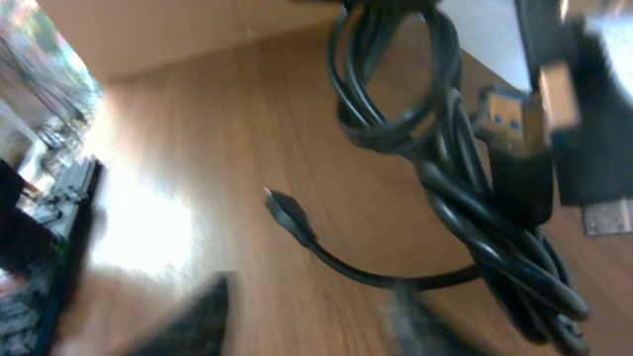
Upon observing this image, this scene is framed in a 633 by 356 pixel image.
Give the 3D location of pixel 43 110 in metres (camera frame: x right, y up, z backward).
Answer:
(-1.849, 0.454, -2.169)

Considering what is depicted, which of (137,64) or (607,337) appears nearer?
(607,337)

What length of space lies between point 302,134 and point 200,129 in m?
0.21

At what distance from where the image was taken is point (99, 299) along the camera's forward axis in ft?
1.31

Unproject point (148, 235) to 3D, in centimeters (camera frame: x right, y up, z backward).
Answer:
(-23.6, -8.5, -45.8)

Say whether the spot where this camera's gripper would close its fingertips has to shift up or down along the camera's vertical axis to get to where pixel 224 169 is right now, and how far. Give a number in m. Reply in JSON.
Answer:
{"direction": "up", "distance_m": 0.047}

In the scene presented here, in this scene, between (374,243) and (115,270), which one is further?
(115,270)

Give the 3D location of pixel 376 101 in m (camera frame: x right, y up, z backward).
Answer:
(0.116, 0.140, -0.597)

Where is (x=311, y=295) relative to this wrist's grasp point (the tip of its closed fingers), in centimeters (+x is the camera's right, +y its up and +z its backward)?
(-0.3, -10.0, -27.0)

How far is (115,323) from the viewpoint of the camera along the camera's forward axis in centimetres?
37.5

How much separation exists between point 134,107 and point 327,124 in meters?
0.45

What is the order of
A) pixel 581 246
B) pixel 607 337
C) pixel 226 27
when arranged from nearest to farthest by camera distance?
pixel 607 337 < pixel 581 246 < pixel 226 27

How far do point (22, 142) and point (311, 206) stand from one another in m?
2.61

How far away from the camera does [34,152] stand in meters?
2.08

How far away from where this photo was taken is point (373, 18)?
0.552 feet

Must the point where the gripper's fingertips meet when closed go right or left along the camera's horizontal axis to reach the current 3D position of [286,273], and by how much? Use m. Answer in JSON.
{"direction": "left", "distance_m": 0.033}

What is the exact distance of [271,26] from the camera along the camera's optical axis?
842mm

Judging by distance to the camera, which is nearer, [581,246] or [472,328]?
[472,328]

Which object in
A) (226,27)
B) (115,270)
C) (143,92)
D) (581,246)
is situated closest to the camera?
(581,246)

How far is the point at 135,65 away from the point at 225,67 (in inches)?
9.81

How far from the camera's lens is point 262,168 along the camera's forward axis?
20.38 inches

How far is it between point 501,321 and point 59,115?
2.81m

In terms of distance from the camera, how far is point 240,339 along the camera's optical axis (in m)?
0.34

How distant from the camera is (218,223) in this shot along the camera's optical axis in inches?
17.84

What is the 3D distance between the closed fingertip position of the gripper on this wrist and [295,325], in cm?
28.0

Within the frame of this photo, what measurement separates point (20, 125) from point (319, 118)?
2.50 m

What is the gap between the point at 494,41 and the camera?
0.58 meters
